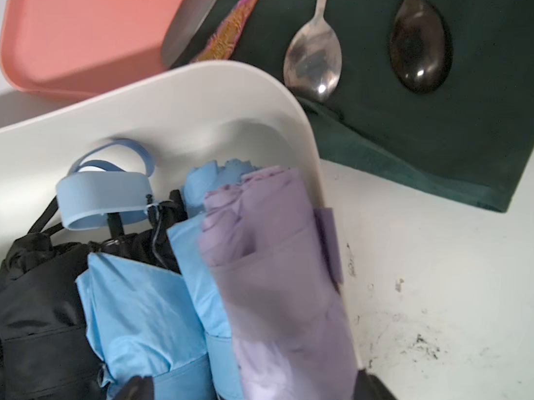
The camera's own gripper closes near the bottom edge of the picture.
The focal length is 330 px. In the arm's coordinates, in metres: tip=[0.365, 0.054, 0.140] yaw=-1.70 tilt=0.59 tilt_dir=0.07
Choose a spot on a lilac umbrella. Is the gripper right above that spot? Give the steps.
Lilac umbrella: pixel (287, 321)
Going straight down, the gripper lands at: (262, 359)
Offset right in the image: about 0.009 m
Offset up in the image: about 0.013 m
Image right, in the arm's axes = (cos(yaw), sin(yaw)) = (cos(-1.70), sin(-1.70)) = (-0.129, -0.992)
Image up, in the arm's axes = (-sin(yaw), cos(yaw)) = (0.992, -0.129)
Move = offset right * image right + offset up * image up = 0.009 * (-0.129, -0.992) + 0.013 * (0.992, -0.129) = (0.012, -0.011) m
Target = tip + move = (0.365, 0.054) + (0.012, -0.011) = (0.377, 0.043) m
Length of the move = sqrt(0.012^2 + (-0.011)^2) = 0.016 m
Lined up (within 0.02 m)? 0.016 < 0.02, so yes
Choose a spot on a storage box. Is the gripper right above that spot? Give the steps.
Storage box: pixel (34, 158)
Going straight down, the gripper lands at: (262, 359)
Offset right in the image: about -0.153 m
Offset up in the image: about 0.091 m
Image right, in the arm's axes = (cos(yaw), sin(yaw)) = (cos(-1.70), sin(-1.70)) = (-0.129, -0.992)
Image up, in the arm's axes = (-sin(yaw), cos(yaw)) = (0.992, -0.129)
Move = offset right * image right + offset up * image up = -0.153 * (-0.129, -0.992) + 0.091 * (0.992, -0.129) = (0.110, 0.140) m
Target = tip + move = (0.365, 0.054) + (0.110, 0.140) = (0.475, 0.194) m
Length of the move = sqrt(0.110^2 + 0.140^2) = 0.178 m
Lined up (within 0.02 m)? 0.178 >= 0.02, so no
